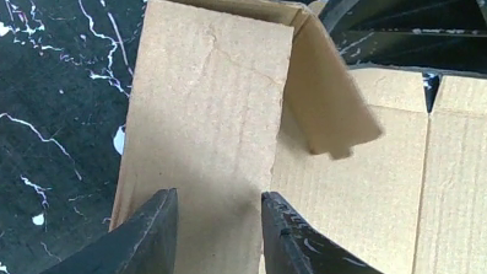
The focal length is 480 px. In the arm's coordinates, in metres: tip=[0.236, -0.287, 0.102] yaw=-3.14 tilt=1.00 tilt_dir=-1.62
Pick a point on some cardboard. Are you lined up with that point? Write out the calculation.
Cardboard: at (210, 129)
Where the gripper would land if lowered vertically: (217, 201)
Gap right in the picture ≈ -0.003 m
Gap up in the picture ≈ 0.023 m
Picture right, in the arm's axes = (cos(yaw), sin(yaw)) = (cos(-3.14), sin(-3.14)) = (-1.000, -0.002)
Picture up, in the arm's axes = (-sin(yaw), cos(yaw)) = (0.002, -1.000)
Move = gap right * picture right + gap up * picture up = -0.003 * (-1.000, -0.002) + 0.023 * (0.002, -1.000) = (0.003, -0.023) m
New position = tip + move = (0.236, -0.287) + (0.003, -0.023) = (0.239, -0.310) m
Length of the move = sqrt(0.003^2 + (-0.023)^2) = 0.023 m
Lined up (within 0.02 m)? 0.023 >= 0.02, so no
